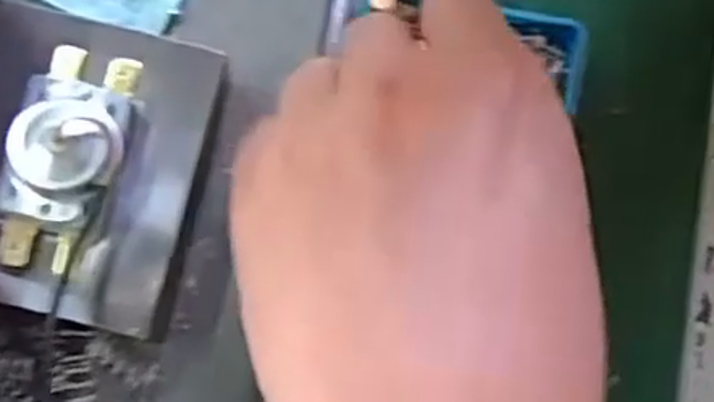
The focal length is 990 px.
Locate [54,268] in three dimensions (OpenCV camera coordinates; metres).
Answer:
(-0.080, 0.018, 0.254)

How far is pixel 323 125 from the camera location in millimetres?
215

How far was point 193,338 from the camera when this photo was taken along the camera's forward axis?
0.28 metres

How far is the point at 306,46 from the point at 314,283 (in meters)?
0.12

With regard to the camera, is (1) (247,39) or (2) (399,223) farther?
(1) (247,39)

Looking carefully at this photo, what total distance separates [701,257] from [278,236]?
17.7 centimetres

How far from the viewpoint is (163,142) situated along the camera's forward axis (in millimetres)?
264

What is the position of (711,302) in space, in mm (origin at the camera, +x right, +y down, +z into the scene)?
(111, 32, 323)

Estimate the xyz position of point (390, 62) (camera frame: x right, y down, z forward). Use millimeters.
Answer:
(7, -31, 221)

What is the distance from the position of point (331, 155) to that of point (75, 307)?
9.1cm

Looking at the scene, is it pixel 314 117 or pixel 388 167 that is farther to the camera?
pixel 314 117

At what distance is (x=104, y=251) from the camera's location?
0.846 ft

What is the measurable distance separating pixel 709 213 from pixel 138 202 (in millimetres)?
184

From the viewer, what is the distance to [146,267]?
0.839 ft

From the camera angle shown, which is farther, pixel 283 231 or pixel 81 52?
pixel 81 52

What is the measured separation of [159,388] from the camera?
27.2 centimetres

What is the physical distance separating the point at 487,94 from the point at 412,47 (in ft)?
0.07

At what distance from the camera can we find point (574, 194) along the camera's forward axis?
200mm

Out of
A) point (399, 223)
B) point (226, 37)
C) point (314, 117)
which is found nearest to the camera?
point (399, 223)

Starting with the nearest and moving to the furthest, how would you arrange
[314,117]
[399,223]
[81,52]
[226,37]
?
[399,223], [314,117], [81,52], [226,37]

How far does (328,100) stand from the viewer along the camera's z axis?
0.731 feet

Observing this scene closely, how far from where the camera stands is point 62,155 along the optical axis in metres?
0.24

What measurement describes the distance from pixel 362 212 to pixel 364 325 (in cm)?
2.4
